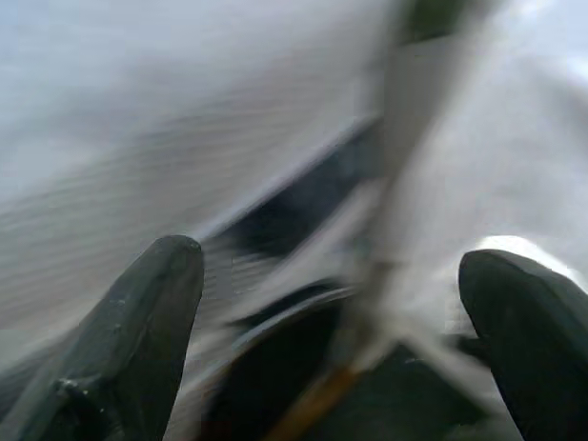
Input: Estimate the camera's range to the spot at (167, 320). Tell me briefly.
Output: 0.073 metres or so.
Input: distance camera the spot at (234, 86)
Tell me briefly.
Output: It's roughly 0.195 metres from the lens.
Input: how far apart the spot at (167, 320) and the spot at (202, 88)
Tell me briefly.
Output: Roughly 0.134 metres.
Input: between the spot at (199, 63) and the spot at (5, 160) which is further from camera
Tell me briefly.
Output: The spot at (199, 63) is further.
